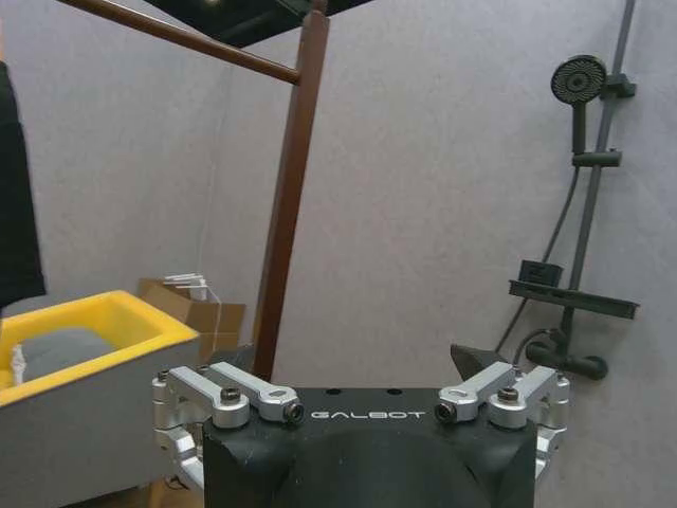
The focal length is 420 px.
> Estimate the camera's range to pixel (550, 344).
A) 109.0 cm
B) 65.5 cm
A
